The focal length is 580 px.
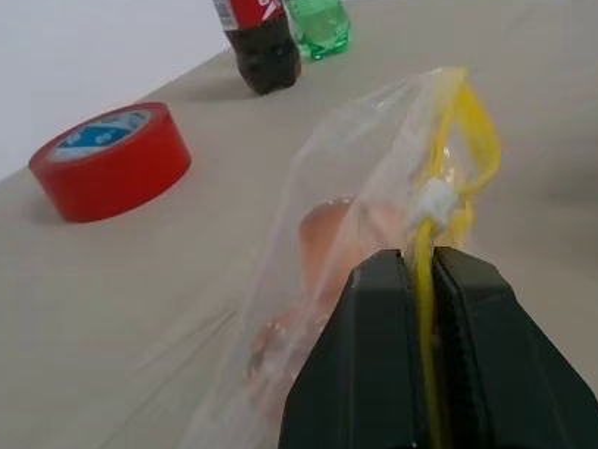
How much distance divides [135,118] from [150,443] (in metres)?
0.30

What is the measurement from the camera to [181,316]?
0.983ft

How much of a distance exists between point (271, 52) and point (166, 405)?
1.206 ft

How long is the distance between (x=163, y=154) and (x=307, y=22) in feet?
0.72

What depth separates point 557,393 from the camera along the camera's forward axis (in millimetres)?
61

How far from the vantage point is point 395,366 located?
0.06m

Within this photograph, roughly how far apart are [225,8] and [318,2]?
0.10 m

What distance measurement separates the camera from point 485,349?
6.5cm

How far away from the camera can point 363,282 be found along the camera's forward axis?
3.03 inches

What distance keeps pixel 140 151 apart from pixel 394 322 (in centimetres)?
38.7

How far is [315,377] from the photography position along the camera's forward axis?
0.218ft

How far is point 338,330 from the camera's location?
70 mm

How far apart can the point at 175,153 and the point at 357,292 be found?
1.314ft

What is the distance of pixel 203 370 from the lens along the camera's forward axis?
0.848ft

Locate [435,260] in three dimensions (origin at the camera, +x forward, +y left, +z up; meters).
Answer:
(0.087, -0.021, -0.005)

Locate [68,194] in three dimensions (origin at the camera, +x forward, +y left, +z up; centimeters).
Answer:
(43.0, 16.2, 2.1)

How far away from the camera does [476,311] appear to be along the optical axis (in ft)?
0.23

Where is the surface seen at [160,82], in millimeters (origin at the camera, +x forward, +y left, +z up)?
(798, 182, 189)
